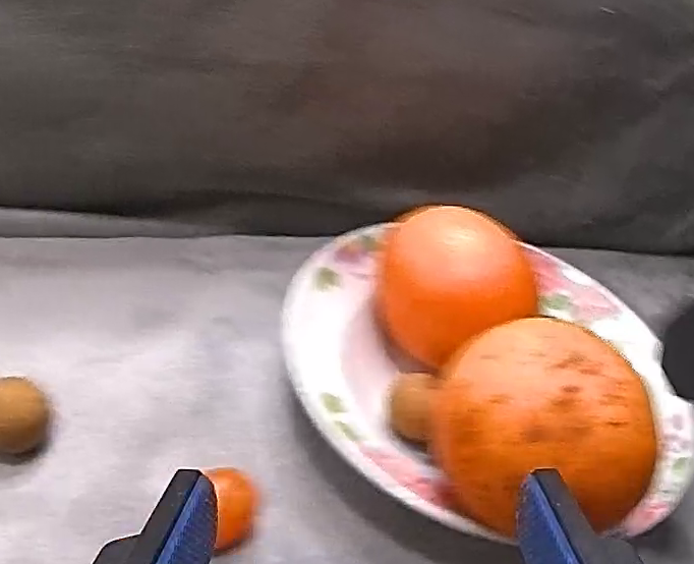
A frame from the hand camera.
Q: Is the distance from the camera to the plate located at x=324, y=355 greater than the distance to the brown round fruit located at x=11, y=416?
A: Yes.
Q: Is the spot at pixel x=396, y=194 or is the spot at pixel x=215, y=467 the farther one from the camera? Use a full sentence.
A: From the camera's viewpoint, the farther of the spot at pixel x=396, y=194 and the spot at pixel x=215, y=467 is the spot at pixel x=396, y=194.
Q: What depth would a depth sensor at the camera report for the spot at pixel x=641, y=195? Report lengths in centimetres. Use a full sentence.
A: Seen from the camera, the spot at pixel x=641, y=195 lies at a depth of 38.7 cm.
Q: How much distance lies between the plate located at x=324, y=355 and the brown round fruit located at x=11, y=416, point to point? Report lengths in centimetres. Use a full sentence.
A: The direct distance between the plate located at x=324, y=355 and the brown round fruit located at x=11, y=416 works out to 11.7 cm.
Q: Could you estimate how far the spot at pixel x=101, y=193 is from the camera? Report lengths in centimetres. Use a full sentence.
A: The estimated depth of the spot at pixel x=101, y=193 from the camera is 29.4 cm.
